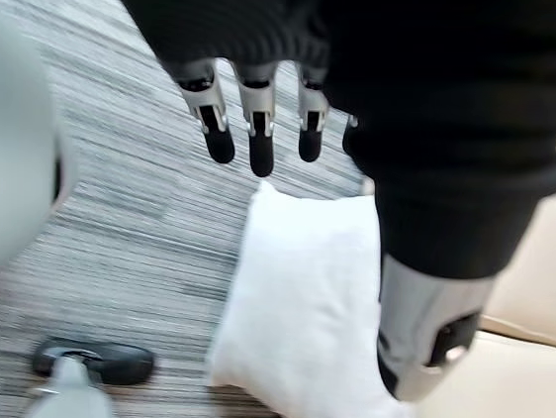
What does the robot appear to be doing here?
Reaching for a pillow
what depth is the grey cushion at pixel (306, 309) at
(in cm) Number only.
40.8
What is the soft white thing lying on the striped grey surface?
A pillow.
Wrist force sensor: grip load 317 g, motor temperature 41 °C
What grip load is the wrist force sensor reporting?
The grip load is 317 g.
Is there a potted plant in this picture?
No, there isn't.
